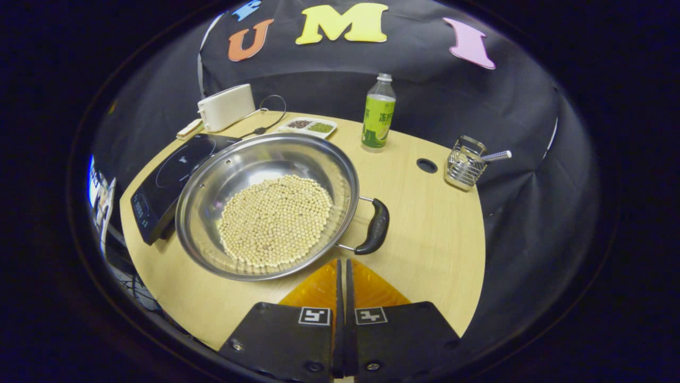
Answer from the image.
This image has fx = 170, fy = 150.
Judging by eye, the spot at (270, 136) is 27 centimeters from the camera.
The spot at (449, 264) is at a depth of 21 centimeters.
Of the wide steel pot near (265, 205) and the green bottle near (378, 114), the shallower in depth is the wide steel pot.
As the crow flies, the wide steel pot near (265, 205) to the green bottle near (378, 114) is 30 centimeters.
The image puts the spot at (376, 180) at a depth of 34 centimeters.
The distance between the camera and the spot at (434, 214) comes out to 28 centimeters.
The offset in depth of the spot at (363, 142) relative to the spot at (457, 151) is 9 centimeters.
